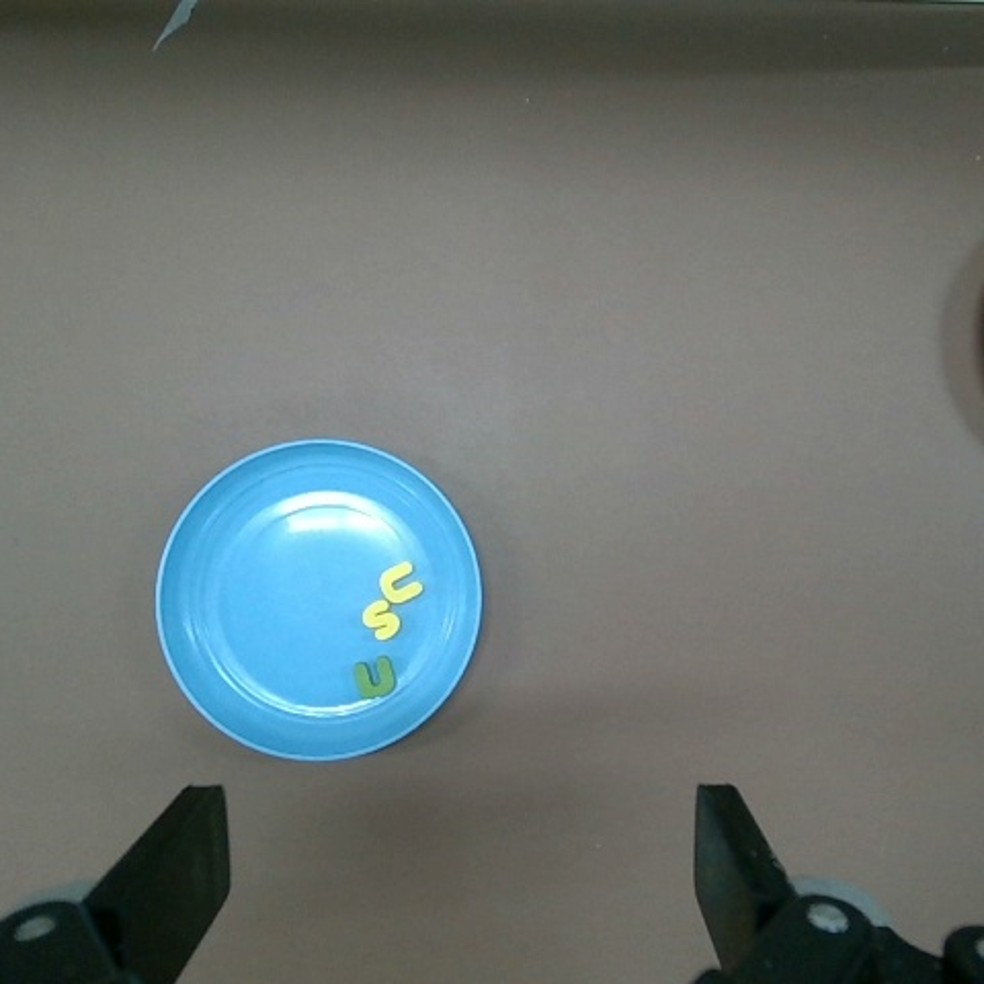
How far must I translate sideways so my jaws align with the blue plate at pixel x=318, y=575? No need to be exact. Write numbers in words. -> Left by twelve centimetres
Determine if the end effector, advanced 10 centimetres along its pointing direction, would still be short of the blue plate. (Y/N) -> Y
